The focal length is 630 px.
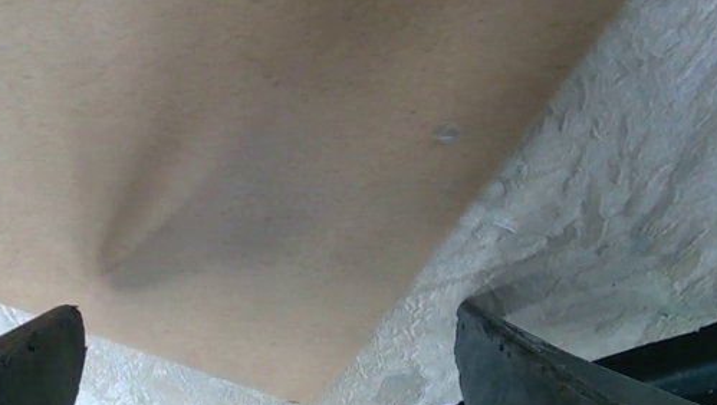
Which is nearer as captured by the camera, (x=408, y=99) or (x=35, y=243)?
(x=408, y=99)

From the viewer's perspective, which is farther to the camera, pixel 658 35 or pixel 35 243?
pixel 35 243

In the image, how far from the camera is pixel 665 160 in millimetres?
120

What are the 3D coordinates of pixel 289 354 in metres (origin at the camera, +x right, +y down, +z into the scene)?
(-0.019, 0.041, 0.169)

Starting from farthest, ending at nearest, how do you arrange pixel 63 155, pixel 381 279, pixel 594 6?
pixel 381 279, pixel 63 155, pixel 594 6

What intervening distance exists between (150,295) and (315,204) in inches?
2.22

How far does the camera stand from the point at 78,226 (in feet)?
0.46

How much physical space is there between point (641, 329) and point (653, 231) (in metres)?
0.03

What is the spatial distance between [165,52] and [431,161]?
2.10 inches

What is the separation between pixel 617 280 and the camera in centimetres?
14.3

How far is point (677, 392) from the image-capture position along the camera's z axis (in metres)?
0.17

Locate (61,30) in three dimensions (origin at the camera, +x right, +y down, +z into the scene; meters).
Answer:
(-0.053, -0.031, 0.106)

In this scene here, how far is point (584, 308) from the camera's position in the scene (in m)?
0.15

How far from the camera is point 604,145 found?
119 mm

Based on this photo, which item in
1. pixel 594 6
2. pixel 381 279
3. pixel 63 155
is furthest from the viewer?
pixel 381 279

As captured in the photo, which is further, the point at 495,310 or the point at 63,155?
the point at 495,310

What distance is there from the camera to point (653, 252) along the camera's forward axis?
13.6 cm

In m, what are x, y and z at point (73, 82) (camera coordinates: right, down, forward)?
(-0.054, -0.023, 0.113)

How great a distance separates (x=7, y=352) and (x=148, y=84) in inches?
2.13

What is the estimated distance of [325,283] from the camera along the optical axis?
14.8 centimetres

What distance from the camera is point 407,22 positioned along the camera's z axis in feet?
0.34

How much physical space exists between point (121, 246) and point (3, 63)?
0.05 metres

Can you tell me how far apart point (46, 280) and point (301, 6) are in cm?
10.4
